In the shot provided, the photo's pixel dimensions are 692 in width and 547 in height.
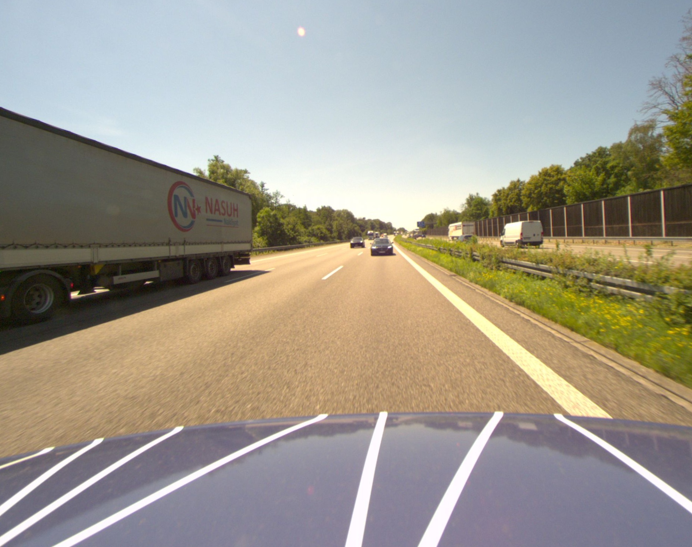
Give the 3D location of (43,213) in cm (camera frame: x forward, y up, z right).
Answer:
(769, 129, -614)

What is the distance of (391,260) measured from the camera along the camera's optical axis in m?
23.5

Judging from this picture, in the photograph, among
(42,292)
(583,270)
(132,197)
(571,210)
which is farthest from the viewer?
(571,210)

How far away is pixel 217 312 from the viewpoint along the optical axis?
28.3 ft

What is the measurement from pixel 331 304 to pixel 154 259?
240 inches

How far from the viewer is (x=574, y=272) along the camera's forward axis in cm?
675

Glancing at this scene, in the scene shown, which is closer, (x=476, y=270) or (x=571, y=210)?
(x=476, y=270)

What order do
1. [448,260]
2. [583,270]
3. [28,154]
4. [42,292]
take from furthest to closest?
[448,260] > [42,292] > [28,154] > [583,270]

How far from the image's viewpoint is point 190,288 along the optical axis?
13.1 metres

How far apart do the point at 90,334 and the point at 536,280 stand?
10148mm

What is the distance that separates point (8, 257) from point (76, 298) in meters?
1.73

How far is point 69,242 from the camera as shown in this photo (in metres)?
8.31

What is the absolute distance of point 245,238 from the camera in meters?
18.0

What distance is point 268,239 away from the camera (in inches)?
1955

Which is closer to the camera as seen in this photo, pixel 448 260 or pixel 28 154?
pixel 28 154

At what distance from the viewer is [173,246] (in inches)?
475

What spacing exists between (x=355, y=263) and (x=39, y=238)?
50.1 feet

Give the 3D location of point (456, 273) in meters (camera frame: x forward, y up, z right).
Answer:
(13.15, 0.03, 4.43)

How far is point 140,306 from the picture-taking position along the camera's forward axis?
33.1 ft

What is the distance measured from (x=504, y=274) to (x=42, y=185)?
39.6 feet

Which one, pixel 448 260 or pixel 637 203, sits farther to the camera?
pixel 637 203

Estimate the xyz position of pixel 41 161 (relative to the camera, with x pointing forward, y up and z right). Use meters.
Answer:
(7.67, 2.38, -6.25)

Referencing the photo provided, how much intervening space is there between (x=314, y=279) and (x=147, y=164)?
22.3 ft
